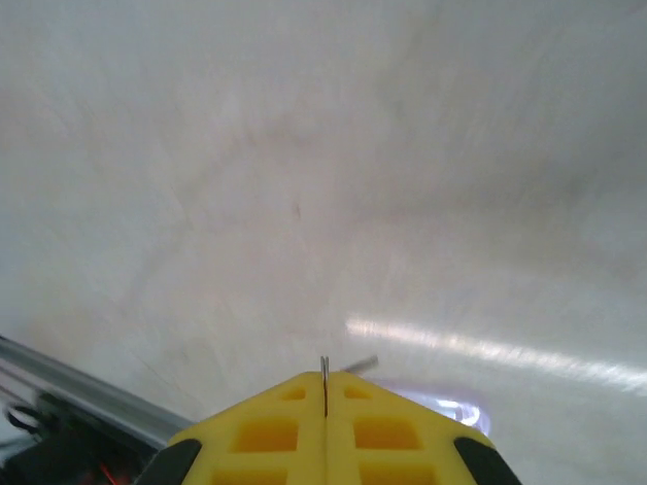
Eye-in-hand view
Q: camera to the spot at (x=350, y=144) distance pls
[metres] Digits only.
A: 0.196
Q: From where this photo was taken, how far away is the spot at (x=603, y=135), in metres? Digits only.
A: 0.143
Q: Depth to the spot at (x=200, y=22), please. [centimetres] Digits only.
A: 23.4
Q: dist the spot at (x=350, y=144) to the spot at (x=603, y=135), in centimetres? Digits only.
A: 10.1
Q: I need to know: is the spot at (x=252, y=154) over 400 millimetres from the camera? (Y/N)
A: N
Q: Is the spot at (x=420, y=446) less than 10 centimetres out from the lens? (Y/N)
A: Y
